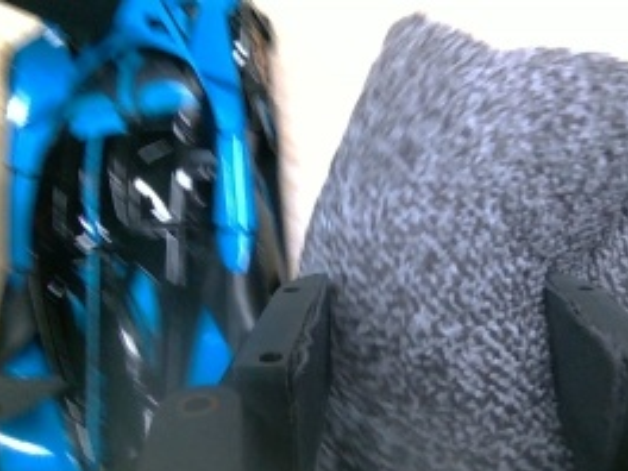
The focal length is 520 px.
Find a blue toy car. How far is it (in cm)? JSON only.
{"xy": [148, 272], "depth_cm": 10.8}
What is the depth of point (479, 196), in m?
0.093
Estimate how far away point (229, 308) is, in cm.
10.9
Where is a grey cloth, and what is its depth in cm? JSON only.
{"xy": [529, 165], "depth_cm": 9.4}
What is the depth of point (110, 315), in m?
0.107
